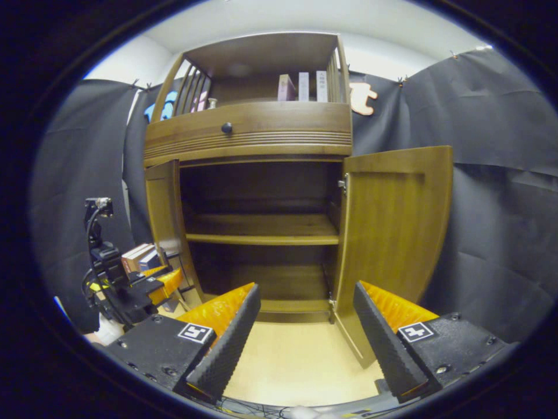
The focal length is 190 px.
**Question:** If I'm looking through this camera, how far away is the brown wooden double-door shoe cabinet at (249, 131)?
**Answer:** 39.9 cm

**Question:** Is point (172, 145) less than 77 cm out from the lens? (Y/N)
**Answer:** Y

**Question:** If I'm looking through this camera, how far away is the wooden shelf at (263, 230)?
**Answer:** 55.2 cm

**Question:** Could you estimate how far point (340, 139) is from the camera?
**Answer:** 38.1 cm

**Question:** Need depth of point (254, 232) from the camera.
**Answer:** 53.6 cm

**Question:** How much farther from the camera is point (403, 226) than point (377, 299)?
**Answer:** 8.6 cm

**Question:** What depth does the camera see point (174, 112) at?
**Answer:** 50.8 cm

